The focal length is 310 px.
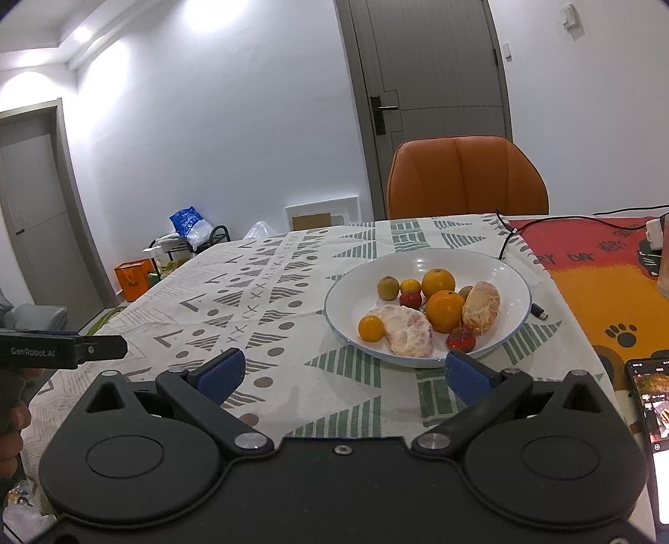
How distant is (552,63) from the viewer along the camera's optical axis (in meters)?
0.808

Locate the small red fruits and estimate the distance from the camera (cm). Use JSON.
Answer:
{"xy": [460, 339], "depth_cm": 24.7}

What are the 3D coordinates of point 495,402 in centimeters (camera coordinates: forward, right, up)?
(6.9, 3.9, -3.3)

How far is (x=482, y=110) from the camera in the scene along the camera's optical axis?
1.450 m

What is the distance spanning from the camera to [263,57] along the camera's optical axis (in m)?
1.479

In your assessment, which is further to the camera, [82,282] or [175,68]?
[82,282]

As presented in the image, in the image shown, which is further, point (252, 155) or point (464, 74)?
point (252, 155)

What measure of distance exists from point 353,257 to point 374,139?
1.376 metres

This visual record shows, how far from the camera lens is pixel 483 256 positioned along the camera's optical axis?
1.110ft

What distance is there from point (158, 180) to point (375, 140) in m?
1.557

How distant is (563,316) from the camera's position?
25.4 centimetres

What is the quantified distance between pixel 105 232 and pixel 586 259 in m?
3.091

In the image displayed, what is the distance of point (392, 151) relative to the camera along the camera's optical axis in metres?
1.653

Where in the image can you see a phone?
(650, 422)

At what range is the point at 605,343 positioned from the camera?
0.723 feet

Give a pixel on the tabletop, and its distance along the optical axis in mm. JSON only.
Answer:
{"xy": [267, 301], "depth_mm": 410}

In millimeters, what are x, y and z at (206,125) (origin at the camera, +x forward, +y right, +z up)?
(1708, -882, 973)

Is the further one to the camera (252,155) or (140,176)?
(140,176)

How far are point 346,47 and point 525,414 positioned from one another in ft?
6.167

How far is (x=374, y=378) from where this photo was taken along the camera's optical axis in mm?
256
